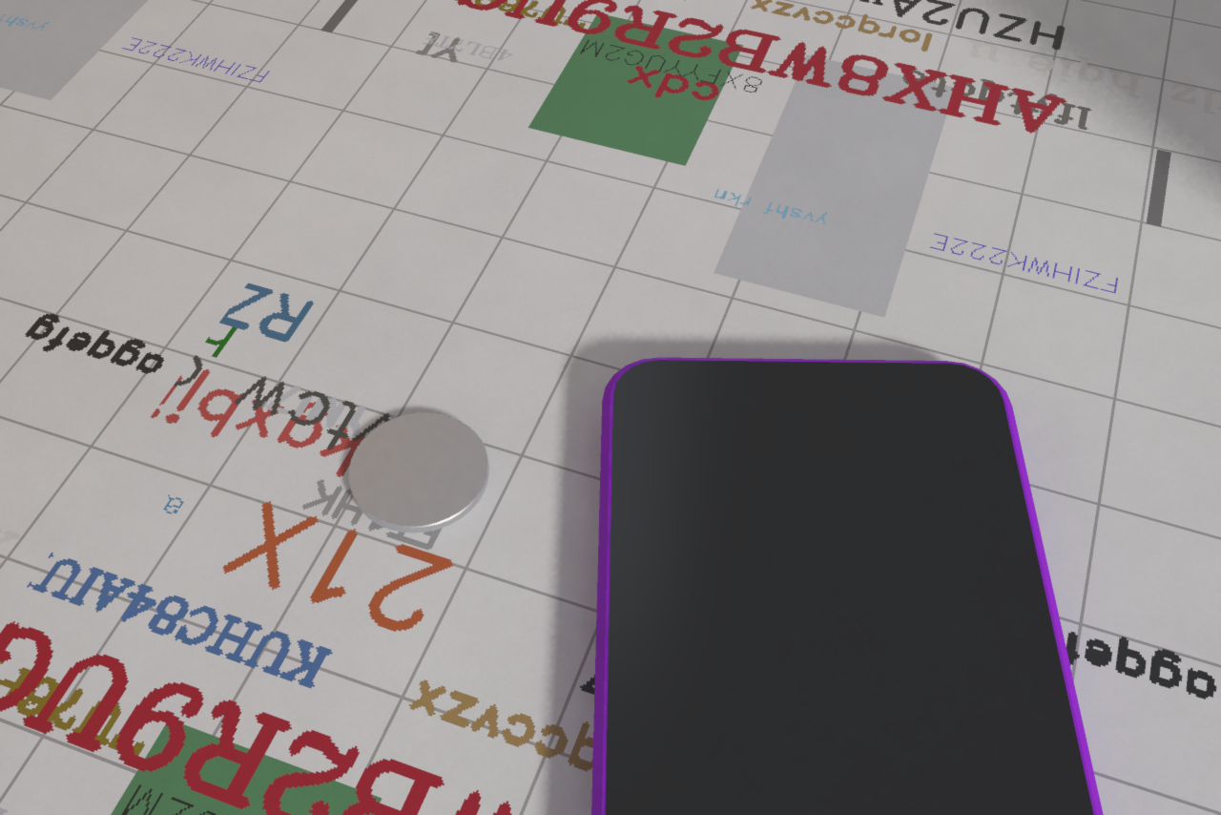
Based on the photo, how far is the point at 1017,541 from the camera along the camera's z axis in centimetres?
20.4

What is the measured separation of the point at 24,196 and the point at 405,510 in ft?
0.392

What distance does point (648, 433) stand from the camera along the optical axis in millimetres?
217

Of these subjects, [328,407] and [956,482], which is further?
[328,407]

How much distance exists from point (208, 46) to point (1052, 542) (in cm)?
21.8

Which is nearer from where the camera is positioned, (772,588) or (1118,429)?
(772,588)

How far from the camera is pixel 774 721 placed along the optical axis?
185 millimetres

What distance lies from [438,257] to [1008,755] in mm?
143

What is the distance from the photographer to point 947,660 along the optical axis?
7.53 inches

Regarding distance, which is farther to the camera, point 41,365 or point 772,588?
point 41,365

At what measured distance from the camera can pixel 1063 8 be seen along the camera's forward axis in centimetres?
30.4

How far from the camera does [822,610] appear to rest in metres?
0.197

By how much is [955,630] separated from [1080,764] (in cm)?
2.6

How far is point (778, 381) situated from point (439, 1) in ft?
0.474

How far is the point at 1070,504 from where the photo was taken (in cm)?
21.8

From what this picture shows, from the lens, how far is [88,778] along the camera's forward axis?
0.620 ft

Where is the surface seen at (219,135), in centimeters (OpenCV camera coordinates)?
(-8.6, -6.0, 27.7)

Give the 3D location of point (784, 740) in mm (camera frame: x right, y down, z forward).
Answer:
(26, 49, 184)

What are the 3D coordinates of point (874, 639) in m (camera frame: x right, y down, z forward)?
(0.041, 0.036, 0.194)

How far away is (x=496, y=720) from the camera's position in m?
0.194

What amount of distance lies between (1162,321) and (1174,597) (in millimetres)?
62
